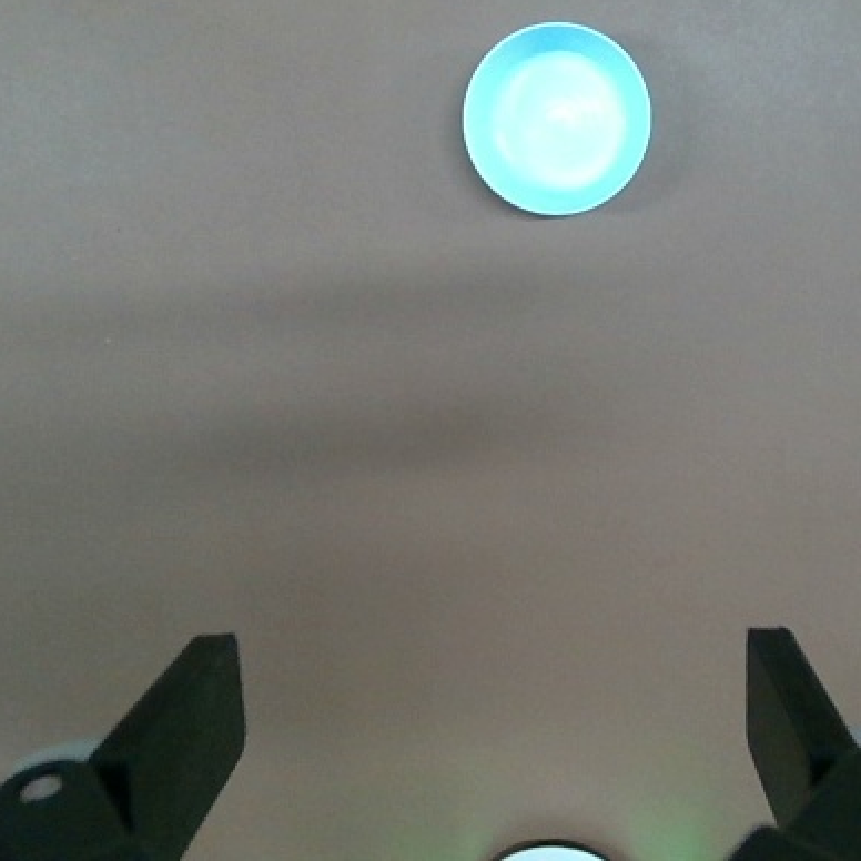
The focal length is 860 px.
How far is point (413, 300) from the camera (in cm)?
61.1
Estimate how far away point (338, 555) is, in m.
0.651
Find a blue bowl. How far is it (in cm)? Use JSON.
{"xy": [560, 123], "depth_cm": 57.9}
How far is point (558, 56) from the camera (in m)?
0.567
